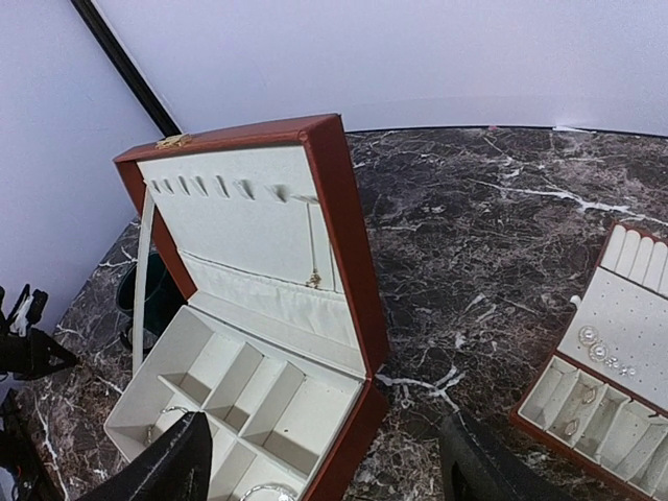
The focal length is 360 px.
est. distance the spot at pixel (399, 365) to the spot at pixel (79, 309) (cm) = 61.3
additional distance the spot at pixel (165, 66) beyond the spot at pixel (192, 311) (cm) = 29.8
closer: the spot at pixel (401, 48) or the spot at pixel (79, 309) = spot at pixel (401, 48)
